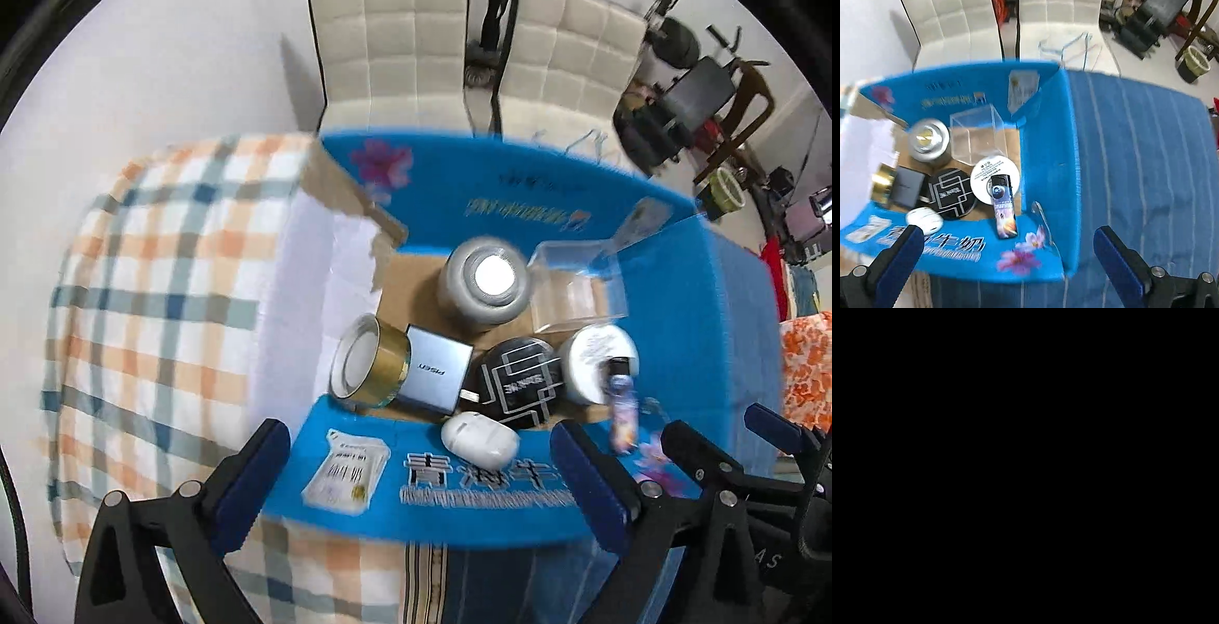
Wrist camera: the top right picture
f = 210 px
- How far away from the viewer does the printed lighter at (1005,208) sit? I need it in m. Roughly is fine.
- 0.25 metres.
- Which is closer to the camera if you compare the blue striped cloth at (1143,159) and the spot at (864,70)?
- The blue striped cloth at (1143,159).
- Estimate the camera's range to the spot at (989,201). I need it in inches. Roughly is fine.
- 10 inches.
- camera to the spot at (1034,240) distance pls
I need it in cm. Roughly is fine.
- 24 centimetres.
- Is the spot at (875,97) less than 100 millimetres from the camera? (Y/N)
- N.
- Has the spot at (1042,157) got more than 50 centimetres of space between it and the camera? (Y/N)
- N.
